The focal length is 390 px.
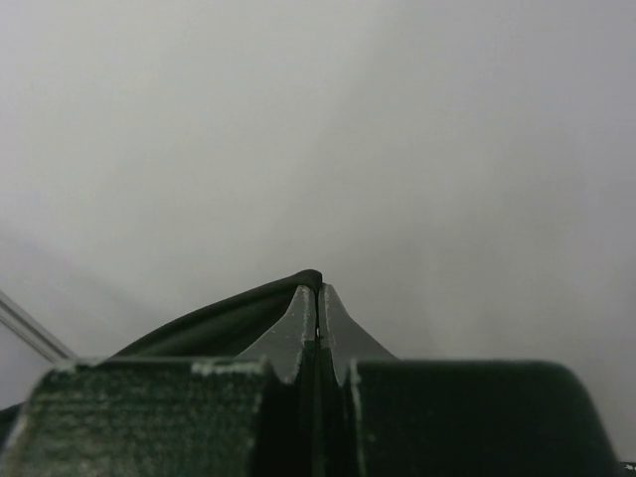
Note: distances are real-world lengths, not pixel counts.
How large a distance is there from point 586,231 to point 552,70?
0.14 meters

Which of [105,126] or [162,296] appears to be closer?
[105,126]

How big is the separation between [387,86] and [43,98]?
0.36m

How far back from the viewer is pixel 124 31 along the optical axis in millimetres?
337

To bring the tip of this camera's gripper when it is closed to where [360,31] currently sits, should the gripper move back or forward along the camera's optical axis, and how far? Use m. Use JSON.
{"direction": "forward", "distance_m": 0.142}

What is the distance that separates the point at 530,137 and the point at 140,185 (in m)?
0.39

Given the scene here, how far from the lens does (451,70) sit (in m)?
0.29

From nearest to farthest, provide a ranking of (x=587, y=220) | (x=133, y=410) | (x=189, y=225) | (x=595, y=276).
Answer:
(x=133, y=410) < (x=587, y=220) < (x=595, y=276) < (x=189, y=225)

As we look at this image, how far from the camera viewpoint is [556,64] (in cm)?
27.1

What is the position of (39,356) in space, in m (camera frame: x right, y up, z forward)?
(-0.541, -0.217, 0.735)

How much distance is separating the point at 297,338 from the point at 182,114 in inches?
13.26

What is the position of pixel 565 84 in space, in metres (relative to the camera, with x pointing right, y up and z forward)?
(0.175, 0.113, 0.276)

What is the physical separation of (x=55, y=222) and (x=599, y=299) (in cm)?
65.5

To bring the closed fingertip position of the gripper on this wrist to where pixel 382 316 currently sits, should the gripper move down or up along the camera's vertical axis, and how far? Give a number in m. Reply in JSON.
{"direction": "down", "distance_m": 0.069}

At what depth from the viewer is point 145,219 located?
471 millimetres

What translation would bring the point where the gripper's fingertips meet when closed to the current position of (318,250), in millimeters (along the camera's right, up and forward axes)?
(-2, 10, 280)

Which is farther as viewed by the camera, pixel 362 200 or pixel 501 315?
pixel 501 315

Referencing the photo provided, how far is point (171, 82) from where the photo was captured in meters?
0.35

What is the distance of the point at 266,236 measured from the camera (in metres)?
0.44

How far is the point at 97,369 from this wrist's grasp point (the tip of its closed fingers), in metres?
0.12

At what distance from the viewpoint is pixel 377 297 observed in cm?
44.9

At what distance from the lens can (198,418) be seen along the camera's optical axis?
3.4 cm

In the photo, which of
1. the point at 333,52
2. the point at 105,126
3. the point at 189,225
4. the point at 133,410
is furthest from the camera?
the point at 189,225

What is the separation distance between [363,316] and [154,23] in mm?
368

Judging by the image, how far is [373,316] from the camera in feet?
1.54

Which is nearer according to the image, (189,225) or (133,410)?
(133,410)

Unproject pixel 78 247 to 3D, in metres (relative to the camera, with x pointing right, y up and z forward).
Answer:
(-0.344, -0.007, 0.544)
